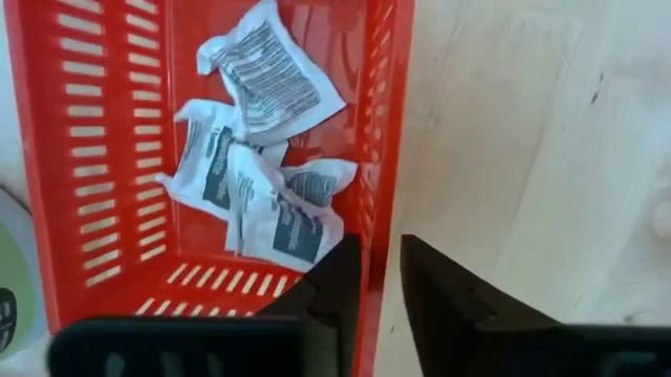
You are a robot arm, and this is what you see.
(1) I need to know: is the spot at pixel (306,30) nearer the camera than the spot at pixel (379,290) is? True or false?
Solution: False.
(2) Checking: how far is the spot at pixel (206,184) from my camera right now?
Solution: 15.6 centimetres.
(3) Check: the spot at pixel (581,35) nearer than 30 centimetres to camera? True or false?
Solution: True.
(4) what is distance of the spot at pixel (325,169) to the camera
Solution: 15.1 centimetres.
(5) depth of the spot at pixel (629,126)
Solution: 14.7 centimetres.
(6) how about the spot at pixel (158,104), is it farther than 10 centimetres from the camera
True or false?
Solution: True.
